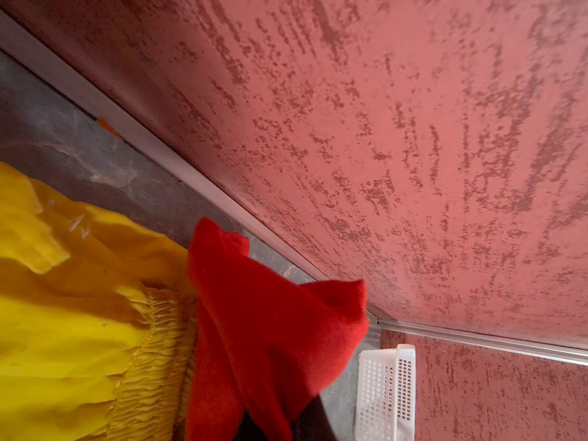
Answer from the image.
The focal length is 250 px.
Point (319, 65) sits 150 millimetres from the camera.
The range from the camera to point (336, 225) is 333 millimetres.
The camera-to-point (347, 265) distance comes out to 468 millimetres.
